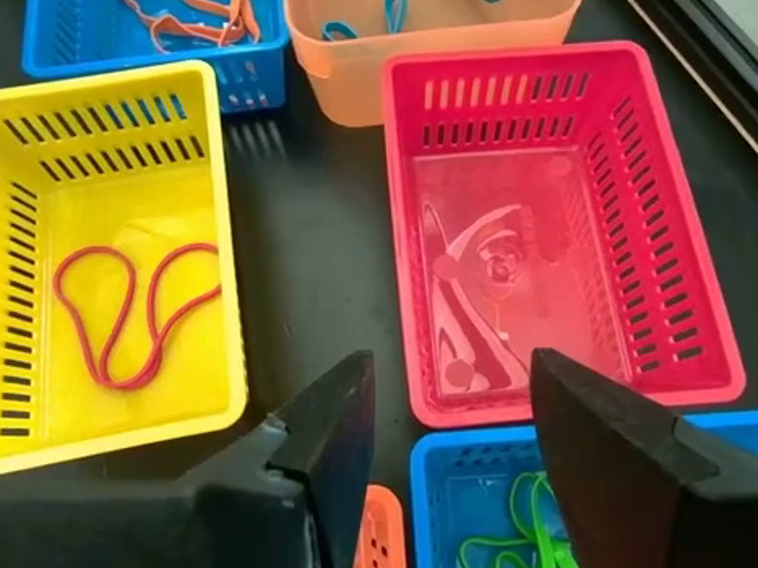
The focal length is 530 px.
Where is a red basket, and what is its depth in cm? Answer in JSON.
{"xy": [552, 226], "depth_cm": 25.6}
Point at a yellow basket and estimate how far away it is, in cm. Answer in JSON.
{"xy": [65, 273], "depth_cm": 24.5}
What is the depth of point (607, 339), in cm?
23.5
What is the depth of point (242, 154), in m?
0.272
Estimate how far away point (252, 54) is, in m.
0.226
